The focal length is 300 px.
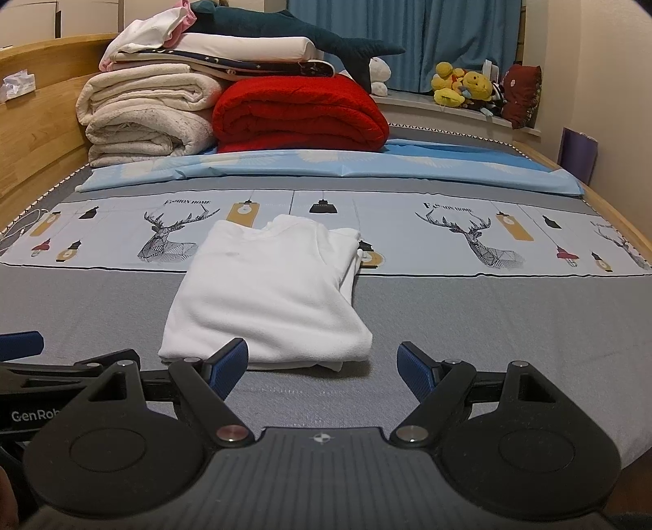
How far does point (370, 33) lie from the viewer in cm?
161.7

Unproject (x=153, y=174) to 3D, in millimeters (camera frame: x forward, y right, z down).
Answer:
(821, -534, -312)

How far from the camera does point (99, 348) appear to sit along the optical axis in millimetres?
338

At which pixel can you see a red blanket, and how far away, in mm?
(301, 114), 884 mm

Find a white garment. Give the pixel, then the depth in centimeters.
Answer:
(268, 294), 37.0 centimeters

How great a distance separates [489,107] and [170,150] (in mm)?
1642

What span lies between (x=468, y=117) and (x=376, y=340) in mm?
1498

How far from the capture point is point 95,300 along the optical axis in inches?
16.12

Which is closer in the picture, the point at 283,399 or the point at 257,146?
the point at 283,399

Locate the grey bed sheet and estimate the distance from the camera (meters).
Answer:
[489,318], 0.403 meters

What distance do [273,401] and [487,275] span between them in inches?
16.23

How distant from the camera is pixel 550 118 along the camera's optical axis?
3.851ft

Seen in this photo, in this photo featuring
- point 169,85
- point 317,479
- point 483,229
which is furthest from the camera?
point 169,85

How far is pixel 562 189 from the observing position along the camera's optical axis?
0.84m

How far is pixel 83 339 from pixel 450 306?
55.6cm

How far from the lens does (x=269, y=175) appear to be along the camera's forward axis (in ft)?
2.69

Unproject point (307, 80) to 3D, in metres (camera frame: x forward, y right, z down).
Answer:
(0.875, -0.050, -0.644)

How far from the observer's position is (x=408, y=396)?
310 mm

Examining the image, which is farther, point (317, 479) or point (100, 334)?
point (100, 334)

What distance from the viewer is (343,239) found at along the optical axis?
1.479ft

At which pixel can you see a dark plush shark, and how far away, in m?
(294, 29), 0.876 m
